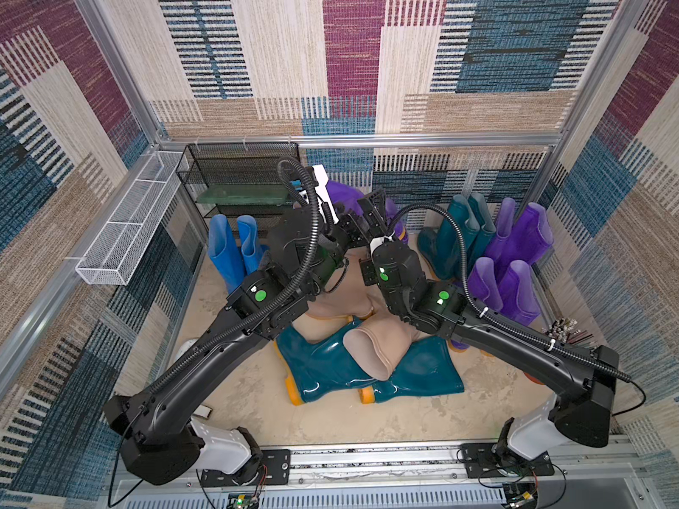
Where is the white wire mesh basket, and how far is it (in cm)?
(112, 255), 71.9 cm
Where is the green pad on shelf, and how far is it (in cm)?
(213, 194), 99.7 cm
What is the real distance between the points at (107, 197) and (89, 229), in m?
0.107
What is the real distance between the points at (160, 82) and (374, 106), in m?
0.565
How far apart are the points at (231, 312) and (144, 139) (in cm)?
77.8
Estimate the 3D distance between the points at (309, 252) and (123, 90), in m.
0.838
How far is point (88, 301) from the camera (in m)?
0.705
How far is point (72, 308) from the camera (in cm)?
66.4
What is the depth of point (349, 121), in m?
0.934
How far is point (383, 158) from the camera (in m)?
1.035
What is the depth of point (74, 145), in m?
0.672
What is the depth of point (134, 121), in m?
0.871
